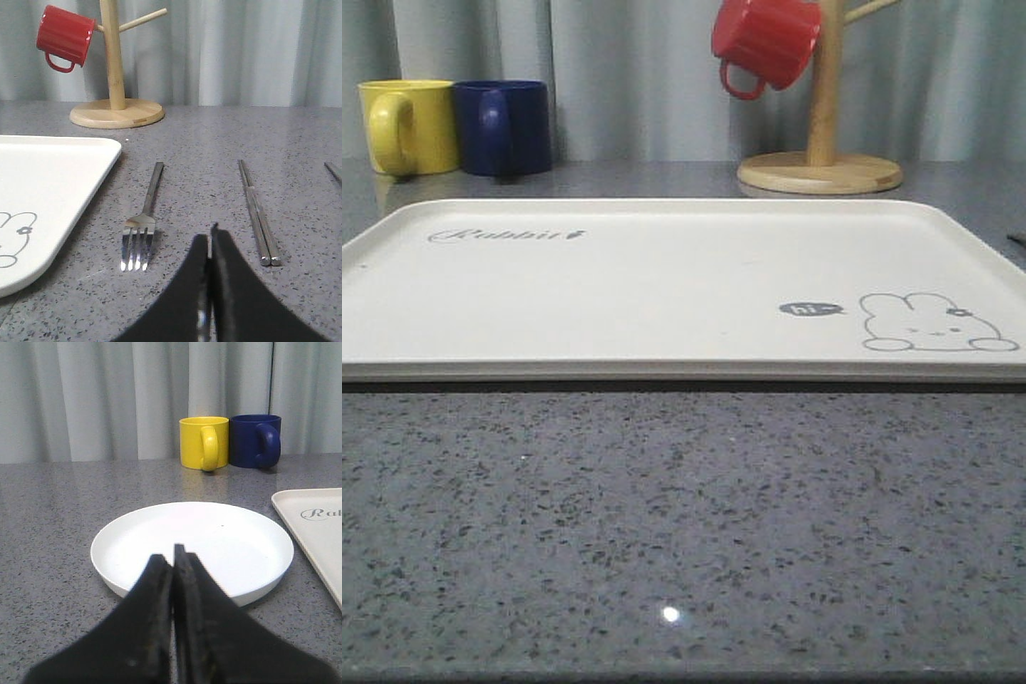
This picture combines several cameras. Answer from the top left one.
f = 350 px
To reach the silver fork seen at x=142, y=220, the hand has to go left.
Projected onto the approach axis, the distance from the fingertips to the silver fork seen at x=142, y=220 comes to 148 mm.
